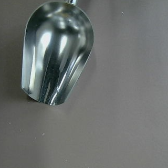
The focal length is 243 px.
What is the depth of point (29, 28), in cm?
33.9
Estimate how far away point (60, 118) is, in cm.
38.0
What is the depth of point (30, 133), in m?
0.377
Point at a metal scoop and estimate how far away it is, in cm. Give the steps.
Pixel: (57, 52)
Opposite edges: (54, 105), (61, 1)
Apparent size = √((61 - 54)² + (105 - 1)²) = 104 px
Real size ≈ 14.5 cm
Depth = focal length · real size / apparent size = 243 · 14.5 / 104 = 33.9 cm
